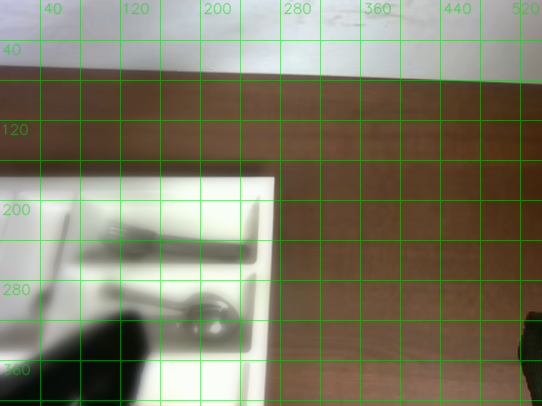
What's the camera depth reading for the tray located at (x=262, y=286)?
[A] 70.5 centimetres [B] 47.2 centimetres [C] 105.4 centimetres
B

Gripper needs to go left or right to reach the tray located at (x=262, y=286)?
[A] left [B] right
A

